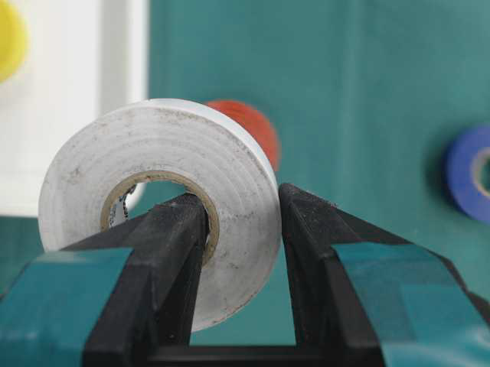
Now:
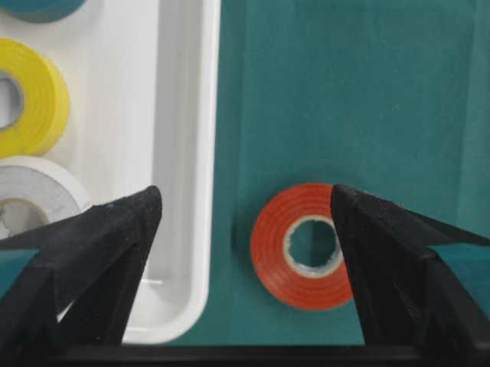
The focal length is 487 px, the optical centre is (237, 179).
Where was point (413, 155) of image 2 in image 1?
[307, 86]
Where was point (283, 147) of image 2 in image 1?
[205, 77]
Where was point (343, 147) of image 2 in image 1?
[253, 78]
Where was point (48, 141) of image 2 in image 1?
[14, 67]
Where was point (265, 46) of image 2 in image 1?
out of view
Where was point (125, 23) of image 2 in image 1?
out of view
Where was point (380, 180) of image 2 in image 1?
[281, 105]
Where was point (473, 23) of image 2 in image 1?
out of view
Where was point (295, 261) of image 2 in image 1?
hidden
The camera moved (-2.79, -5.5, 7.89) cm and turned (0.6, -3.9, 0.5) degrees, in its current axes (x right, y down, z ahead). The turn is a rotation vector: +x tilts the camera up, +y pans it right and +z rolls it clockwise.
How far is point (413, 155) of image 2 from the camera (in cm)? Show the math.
Match in image 1: (307, 86)
Lens distortion: small
Without the rotation = (307, 86) rotated by (-0.6, 3.9, -0.5) degrees = (340, 89)
Disparity in x = 340 - 413 = -73 px
Pixels from centre = 340 - 237 = 103 px
Depth = (focal length * move right - pixels from centre * move ahead) / disparity = (487 * (-2.79) - 103 * 7.89) / (-73) = (-1358.73 - 812.67) / (-73) = -2171.4 / (-73) = 29.7 cm
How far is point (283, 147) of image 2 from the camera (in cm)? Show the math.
Match in image 1: (205, 77)
Lens distortion: small
Without the rotation = (205, 77) rotated by (-0.6, 3.9, -0.5) degrees = (237, 83)
Disparity in y = 83 - 147 = -64 px
Pixels from centre = 83 - 179 = -96 px
Depth = (focal length * move down - pixels from centre * move ahead) / disparity = (487 * (-5.5) - (-96) * 7.89) / (-64) = (-2678.5 - (-757.44)) / (-64) = -1921.06 / (-64) = 30.0 cm
